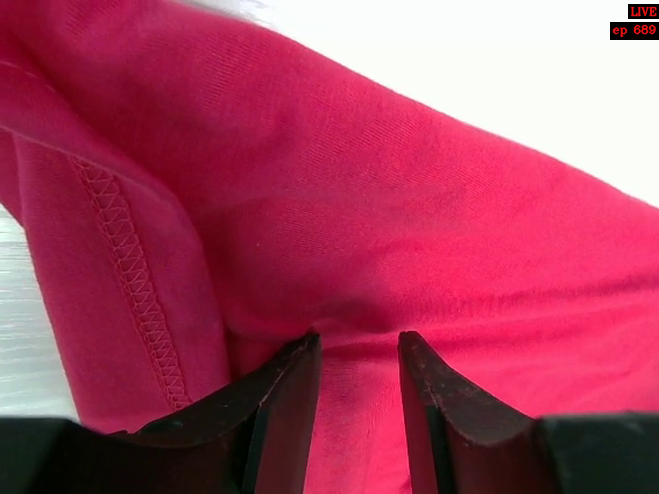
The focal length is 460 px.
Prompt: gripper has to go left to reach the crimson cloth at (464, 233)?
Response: no

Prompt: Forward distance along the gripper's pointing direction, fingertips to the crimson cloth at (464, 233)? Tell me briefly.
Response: Close to 2.3cm.

